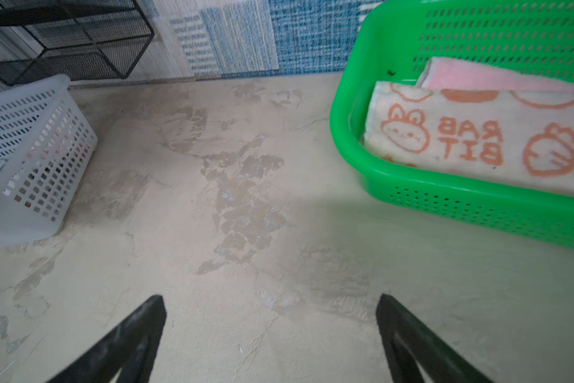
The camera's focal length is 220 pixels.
Moving the pink towel at [447, 73] toward the white perforated plastic basket at [15, 218]: is that a move to the left or to the right in this view?
1. right
2. left
2. left
Hey, quick one: is the orange cartoon towel at [508, 137] or the green basket at [516, 32] closer to the gripper's fingertips?
1. the orange cartoon towel
2. the green basket
1. the orange cartoon towel
If the robot picked up the pink towel at [447, 73] and carried it over to the orange cartoon towel at [508, 137], would it move up or down in the image?
1. down
2. up
1. down
In this photo, which way must the green basket at [516, 32] travel vertically to reach the white perforated plastic basket at [15, 218]: up or down?
1. up
2. down
2. down
